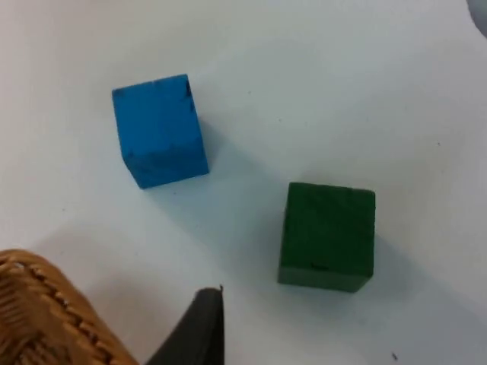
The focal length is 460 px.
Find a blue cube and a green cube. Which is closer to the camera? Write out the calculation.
Blue cube: pixel (160, 131), depth ≈ 27.2 cm
Green cube: pixel (327, 236), depth ≈ 24.5 cm
Compare the depths: 24.5 < 27.2
Closer to the camera: green cube
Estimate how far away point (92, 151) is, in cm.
32.3
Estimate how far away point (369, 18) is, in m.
0.36
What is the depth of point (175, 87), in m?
0.28
